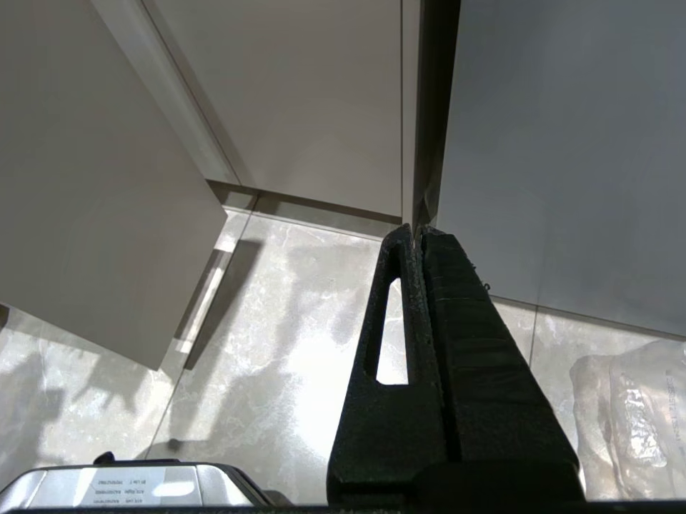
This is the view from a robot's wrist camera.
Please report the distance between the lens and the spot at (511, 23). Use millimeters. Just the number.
342

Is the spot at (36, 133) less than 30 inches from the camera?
yes

